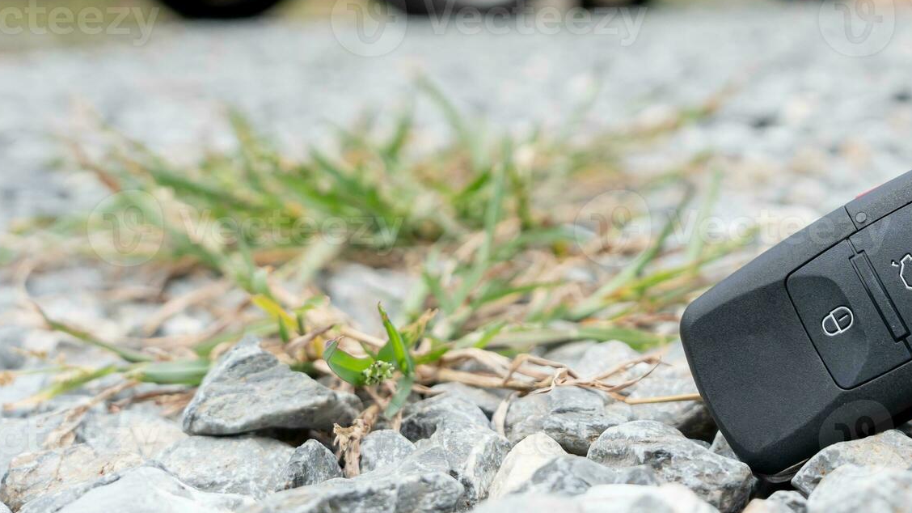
[request] what depth is the gray gravel stone near <344, 508> at
[reply] 272 mm
[request] Which is the closer of the two, the car key remote or the tuft of grass near <414, 225>?
[reply] The car key remote
[request] camera to the spot at pixel <318, 224> distance pls
[reply] 440 mm
[request] Depth reading at the spot at pixel <883, 364>?
[reply] 286 mm
[request] What depth would a depth sensor at the camera report for the spot at pixel <756, 375>?
[reply] 294 mm
